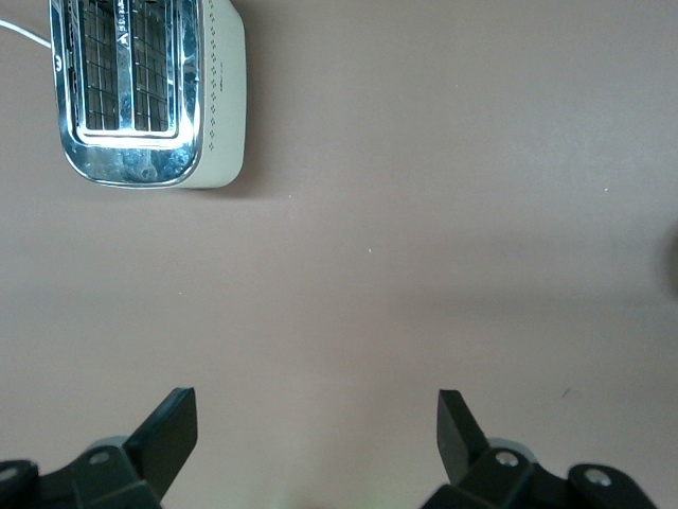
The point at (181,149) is 176 millimetres above the tabletop.
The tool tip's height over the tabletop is 449 millimetres.
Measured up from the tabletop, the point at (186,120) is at 174 millimetres.
